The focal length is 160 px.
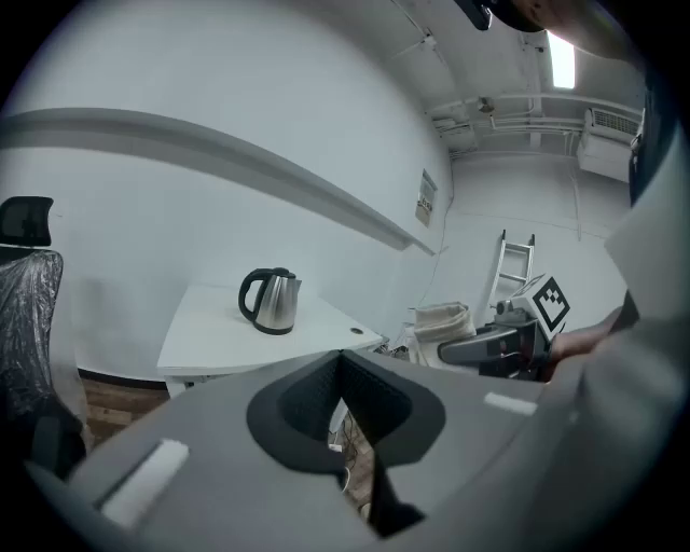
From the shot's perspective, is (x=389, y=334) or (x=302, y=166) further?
(x=389, y=334)

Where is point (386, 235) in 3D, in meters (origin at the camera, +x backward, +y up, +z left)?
(-1.438, 0.360, -0.392)

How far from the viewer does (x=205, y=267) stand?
673 mm

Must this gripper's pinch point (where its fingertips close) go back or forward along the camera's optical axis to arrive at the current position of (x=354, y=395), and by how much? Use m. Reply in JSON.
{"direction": "back", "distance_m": 0.022}

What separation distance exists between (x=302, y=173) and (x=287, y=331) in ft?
2.53

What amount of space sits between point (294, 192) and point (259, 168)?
23.3 centimetres

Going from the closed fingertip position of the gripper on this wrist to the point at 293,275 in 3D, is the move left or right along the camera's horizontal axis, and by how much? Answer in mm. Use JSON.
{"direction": "left", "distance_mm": 182}

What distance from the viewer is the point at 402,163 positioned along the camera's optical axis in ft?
3.74

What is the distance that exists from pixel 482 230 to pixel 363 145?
1.73m

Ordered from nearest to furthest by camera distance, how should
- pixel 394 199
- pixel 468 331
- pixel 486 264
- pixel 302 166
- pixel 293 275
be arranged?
pixel 468 331, pixel 293 275, pixel 302 166, pixel 394 199, pixel 486 264

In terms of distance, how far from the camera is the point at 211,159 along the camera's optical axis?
0.55 metres

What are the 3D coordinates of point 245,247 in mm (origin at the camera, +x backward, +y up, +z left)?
(-776, 145, 517)

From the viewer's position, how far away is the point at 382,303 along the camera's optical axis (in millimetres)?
1666

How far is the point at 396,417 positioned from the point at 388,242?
5.000 ft

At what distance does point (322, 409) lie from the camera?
81mm

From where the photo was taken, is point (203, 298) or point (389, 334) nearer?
point (203, 298)

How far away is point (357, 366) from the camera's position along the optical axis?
0.09 metres

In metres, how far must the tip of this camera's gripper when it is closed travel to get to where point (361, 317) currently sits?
1.46

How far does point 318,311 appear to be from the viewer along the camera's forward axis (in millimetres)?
865

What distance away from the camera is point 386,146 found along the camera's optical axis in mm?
993

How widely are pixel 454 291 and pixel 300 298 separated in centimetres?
176.7

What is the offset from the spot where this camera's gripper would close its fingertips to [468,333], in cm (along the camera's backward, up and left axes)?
(-6.9, -2.5, -15.8)

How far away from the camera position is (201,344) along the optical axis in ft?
1.10

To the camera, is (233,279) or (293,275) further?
(233,279)

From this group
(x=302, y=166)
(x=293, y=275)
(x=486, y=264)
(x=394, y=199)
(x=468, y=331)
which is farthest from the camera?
(x=486, y=264)

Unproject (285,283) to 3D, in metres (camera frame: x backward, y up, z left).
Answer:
(-0.516, -0.027, 0.192)

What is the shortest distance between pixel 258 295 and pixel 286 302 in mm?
104
